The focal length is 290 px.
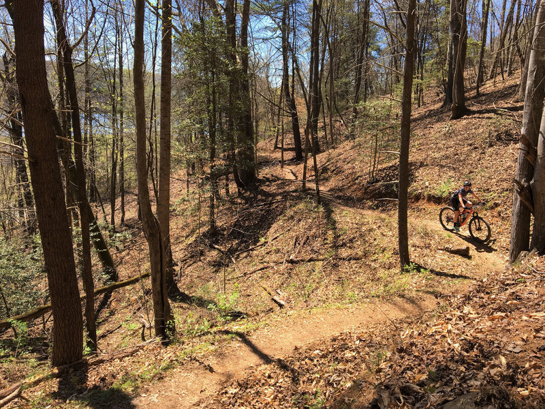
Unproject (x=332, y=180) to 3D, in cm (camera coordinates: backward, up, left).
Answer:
(-1811, 150, -369)

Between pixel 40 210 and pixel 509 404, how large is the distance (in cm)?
681

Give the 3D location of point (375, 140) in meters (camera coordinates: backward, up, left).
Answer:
(-13.91, 3.03, -4.91)

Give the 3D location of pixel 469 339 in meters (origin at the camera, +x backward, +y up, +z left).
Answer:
(-3.97, -1.82, -2.67)

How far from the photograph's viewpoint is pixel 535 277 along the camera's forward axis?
5082mm

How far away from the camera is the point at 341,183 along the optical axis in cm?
1705

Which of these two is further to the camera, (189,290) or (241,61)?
(241,61)

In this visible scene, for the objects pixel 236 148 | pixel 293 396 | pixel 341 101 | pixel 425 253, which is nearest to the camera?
pixel 293 396

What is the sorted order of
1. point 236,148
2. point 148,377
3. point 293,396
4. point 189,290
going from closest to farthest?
point 293,396
point 148,377
point 189,290
point 236,148

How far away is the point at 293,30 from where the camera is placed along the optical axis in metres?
19.8

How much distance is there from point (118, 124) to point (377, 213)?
50.3 feet

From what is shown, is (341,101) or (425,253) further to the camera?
(341,101)

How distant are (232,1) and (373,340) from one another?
17211mm

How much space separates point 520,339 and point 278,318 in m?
4.99

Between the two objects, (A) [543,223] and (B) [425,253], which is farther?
(B) [425,253]

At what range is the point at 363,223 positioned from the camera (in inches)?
474

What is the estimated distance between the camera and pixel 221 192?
1870 centimetres

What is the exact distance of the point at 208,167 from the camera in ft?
50.4

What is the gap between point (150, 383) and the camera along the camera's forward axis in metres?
4.98

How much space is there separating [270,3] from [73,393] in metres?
21.3

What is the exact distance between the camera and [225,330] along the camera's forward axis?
6949 mm

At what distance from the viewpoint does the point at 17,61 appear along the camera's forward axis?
4625 mm

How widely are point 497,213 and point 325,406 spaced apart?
9.39m
